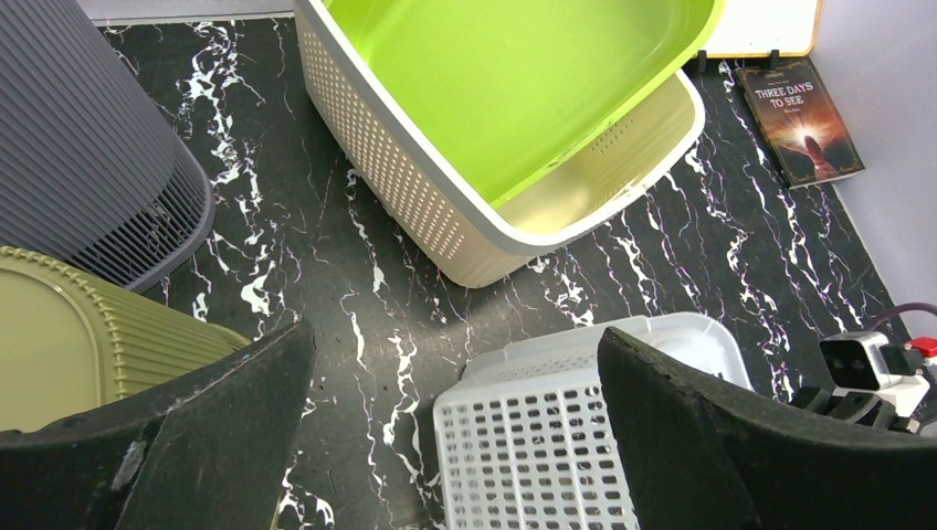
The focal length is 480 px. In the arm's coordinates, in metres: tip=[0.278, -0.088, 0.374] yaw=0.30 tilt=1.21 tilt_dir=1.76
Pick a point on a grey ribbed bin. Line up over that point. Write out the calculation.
Grey ribbed bin: pixel (105, 187)
Spot straight below the gripper: (363, 398)
Gap right in the image ≈ -0.203 m
Gap up in the image ≈ 0.132 m
Image right, in the arm's axes = (cos(yaw), sin(yaw)) = (cos(0.30), sin(0.30)) = (0.955, 0.296)
Image up, in the arm's axes = (-sin(yaw), cos(yaw)) = (-0.296, 0.955)
Move = gap right · image right + gap up · image up = -0.203 · (0.955, 0.296) + 0.132 · (-0.296, 0.955) = (-0.233, 0.066) m
Target = tip + move = (0.278, -0.088) + (-0.233, 0.066) = (0.045, -0.022) m
Length of the move = √((-0.233)² + 0.066²) = 0.242 m
Already lined up (within 0.02 m)? 0.242 ≥ 0.02, so no
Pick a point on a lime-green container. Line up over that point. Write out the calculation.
Lime-green container: pixel (512, 76)
Spot straight below the gripper: (363, 398)
Gap right in the image ≈ 0.123 m
Gap up in the image ≈ 0.324 m
Image right, in the arm's axes = (cos(yaw), sin(yaw)) = (cos(0.30), sin(0.30)) = (0.955, 0.296)
Image up, in the arm's axes = (-sin(yaw), cos(yaw)) = (-0.296, 0.955)
Move = gap right · image right + gap up · image up = 0.123 · (0.955, 0.296) + 0.324 · (-0.296, 0.955) = (0.022, 0.346) m
Target = tip + move = (0.278, -0.088) + (0.022, 0.346) = (0.300, 0.258) m
Length of the move = √(0.022² + 0.346²) = 0.347 m
Already lined up (within 0.02 m)? 0.347 ≥ 0.02, so no
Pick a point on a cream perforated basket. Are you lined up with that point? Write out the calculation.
Cream perforated basket: pixel (480, 240)
Spot straight below the gripper: (363, 398)
Gap right in the image ≈ 0.075 m
Gap up in the image ≈ 0.119 m
Image right, in the arm's axes = (cos(yaw), sin(yaw)) = (cos(0.30), sin(0.30)) = (0.955, 0.296)
Image up, in the arm's axes = (-sin(yaw), cos(yaw)) = (-0.296, 0.955)
Move = gap right · image right + gap up · image up = 0.075 · (0.955, 0.296) + 0.119 · (-0.296, 0.955) = (0.036, 0.136) m
Target = tip + move = (0.278, -0.088) + (0.036, 0.136) = (0.314, 0.048) m
Length of the move = √(0.036² + 0.136²) = 0.141 m
Lined up (within 0.02 m)? 0.141 ≥ 0.02, so no
